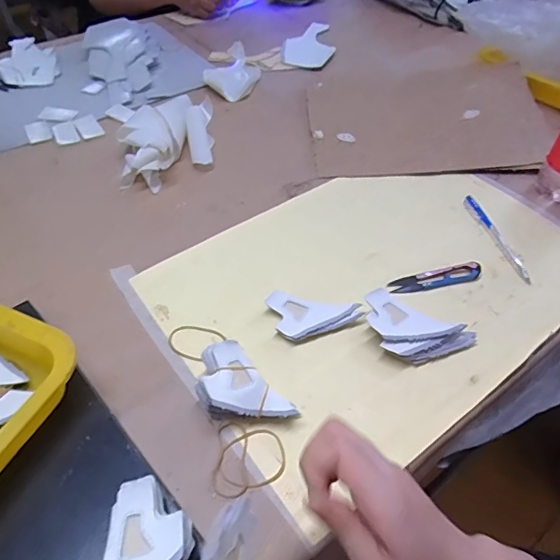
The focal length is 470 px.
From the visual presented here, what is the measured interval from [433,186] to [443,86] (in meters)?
0.23

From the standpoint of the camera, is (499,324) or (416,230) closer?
(499,324)

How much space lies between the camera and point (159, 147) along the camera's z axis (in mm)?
591

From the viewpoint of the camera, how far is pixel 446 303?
0.47 metres

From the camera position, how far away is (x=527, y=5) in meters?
0.62

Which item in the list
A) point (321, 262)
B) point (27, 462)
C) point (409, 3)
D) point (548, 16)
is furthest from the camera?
point (409, 3)

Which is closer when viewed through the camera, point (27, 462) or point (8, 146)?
point (27, 462)

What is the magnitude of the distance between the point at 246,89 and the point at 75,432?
1.847ft

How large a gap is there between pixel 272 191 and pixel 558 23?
43.5 cm

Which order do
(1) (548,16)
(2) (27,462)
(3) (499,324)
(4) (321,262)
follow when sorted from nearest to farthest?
(2) (27,462), (3) (499,324), (4) (321,262), (1) (548,16)

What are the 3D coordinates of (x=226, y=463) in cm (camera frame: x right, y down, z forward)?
(-4.3, 14.6, 37.0)

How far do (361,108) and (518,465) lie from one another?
966mm

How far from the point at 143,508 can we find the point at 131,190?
15.68 inches

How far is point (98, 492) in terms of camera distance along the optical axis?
0.33m

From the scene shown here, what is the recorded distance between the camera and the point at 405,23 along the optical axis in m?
0.91

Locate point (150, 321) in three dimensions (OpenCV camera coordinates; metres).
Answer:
(-0.127, 0.041, 0.458)

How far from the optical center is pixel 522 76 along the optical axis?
0.70 m

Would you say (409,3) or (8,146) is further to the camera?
(409,3)

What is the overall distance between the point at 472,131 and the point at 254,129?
300 mm

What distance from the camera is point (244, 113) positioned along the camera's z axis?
0.70m

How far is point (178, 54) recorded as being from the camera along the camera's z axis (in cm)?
82.9

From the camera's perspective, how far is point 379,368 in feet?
1.40

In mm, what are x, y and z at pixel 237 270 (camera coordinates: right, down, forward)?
(-45, -9, 491)
